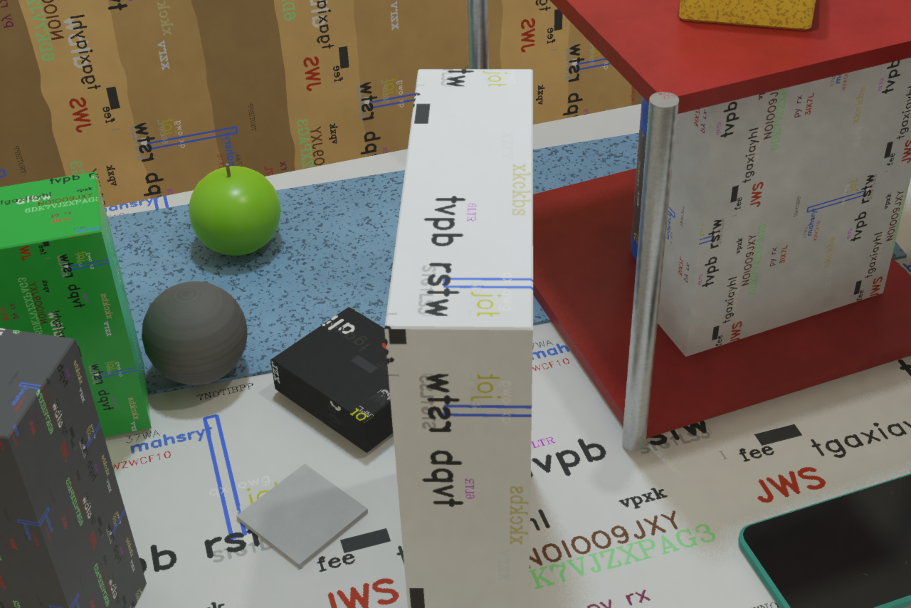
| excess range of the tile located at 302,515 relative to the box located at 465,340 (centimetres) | 28 |
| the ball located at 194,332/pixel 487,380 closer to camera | pixel 487,380 |
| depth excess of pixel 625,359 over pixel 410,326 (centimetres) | 36 |
